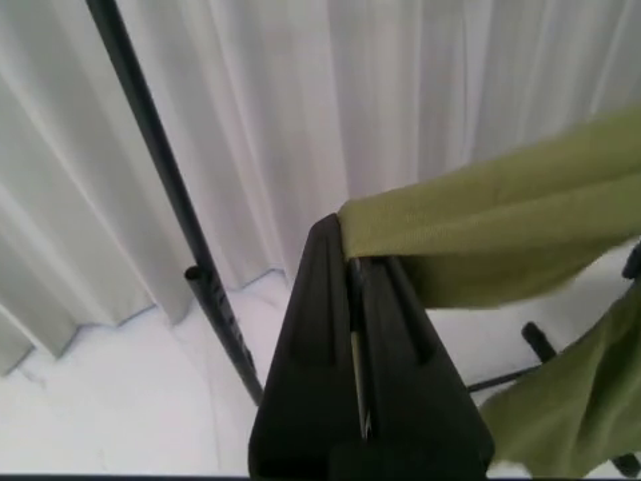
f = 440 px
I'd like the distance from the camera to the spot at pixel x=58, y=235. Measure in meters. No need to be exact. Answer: 1.12 m
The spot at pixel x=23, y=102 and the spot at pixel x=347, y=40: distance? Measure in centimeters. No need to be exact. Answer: 71 cm
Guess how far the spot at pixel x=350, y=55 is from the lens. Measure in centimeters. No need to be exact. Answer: 102 cm
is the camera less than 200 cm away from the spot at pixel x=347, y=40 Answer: yes
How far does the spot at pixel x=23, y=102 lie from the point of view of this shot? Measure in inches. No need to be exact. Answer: 34 in
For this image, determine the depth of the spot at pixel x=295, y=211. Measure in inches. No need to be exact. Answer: 51 in
